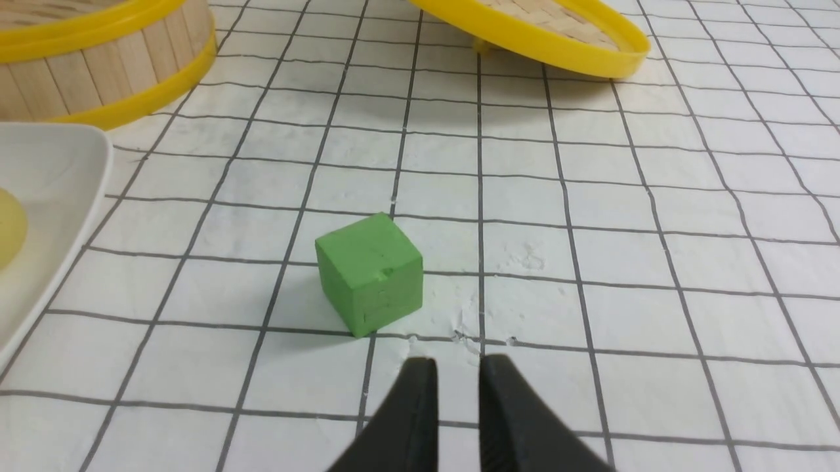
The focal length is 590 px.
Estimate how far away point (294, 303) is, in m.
0.273
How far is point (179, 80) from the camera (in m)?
0.391
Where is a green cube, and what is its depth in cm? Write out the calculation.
Location: (369, 256)
Endpoints: (349, 225), (395, 320)
Size in the image = sqrt((395 - 349)^2 + (320 - 225)^2) = 106 px
Actual size ≈ 4.7 cm
Depth = focal length * actual size / size in the image = 590 * 4.7 / 106 = 26.2 cm
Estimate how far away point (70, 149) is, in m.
0.318
